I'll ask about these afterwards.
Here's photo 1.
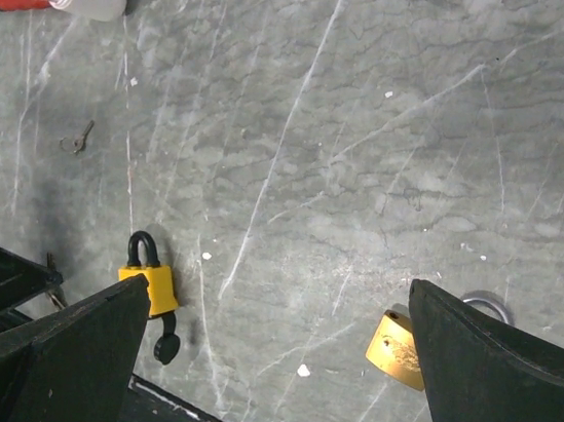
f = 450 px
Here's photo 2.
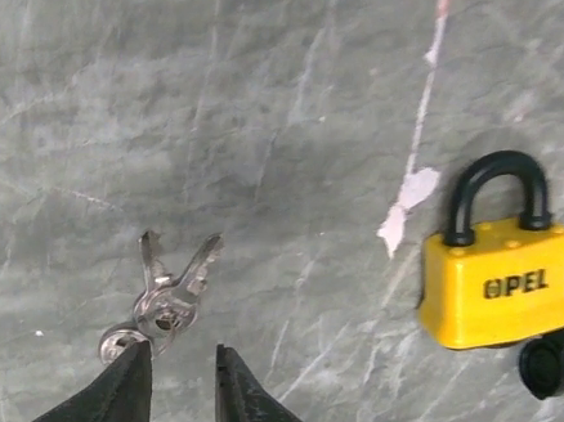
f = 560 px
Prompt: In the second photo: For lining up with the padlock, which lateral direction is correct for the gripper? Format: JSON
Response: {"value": "right"}

